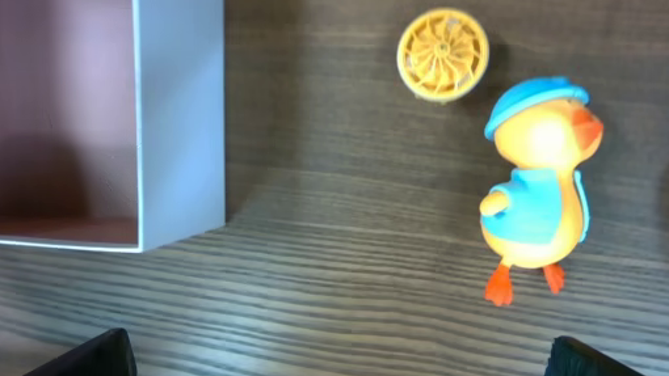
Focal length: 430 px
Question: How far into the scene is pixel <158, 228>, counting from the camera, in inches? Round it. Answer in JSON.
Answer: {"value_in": 9}

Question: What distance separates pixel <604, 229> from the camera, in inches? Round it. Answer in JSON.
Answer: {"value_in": 10}

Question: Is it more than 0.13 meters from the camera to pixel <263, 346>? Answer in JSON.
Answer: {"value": true}

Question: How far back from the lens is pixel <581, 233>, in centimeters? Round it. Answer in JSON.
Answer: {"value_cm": 22}

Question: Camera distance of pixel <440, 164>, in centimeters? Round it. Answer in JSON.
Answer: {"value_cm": 27}

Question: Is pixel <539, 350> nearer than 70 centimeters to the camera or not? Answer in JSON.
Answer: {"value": true}

